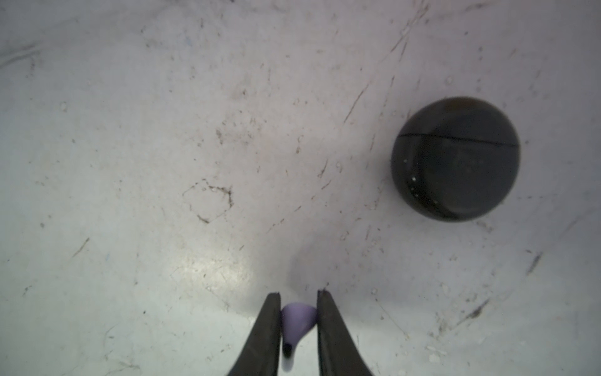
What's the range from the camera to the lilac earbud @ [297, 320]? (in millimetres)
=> roughly 86 mm
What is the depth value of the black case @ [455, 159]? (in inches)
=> roughly 3.3 in
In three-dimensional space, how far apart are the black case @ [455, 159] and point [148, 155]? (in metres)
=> roughly 0.140 m
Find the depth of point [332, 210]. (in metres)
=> roughly 0.106 m
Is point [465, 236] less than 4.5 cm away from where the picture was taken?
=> nope
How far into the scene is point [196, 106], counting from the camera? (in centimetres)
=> roughly 10.3 cm
